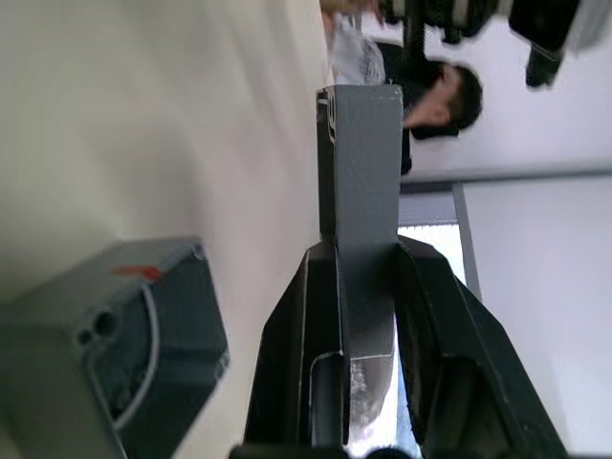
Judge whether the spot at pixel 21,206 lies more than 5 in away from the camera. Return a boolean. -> false
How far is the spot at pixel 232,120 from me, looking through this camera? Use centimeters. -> approx. 20.5 cm
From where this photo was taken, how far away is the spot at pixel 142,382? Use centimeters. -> approx. 10.3 cm
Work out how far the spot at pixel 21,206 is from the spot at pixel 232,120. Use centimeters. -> approx. 13.3 cm
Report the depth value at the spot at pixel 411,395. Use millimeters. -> approx. 70 mm
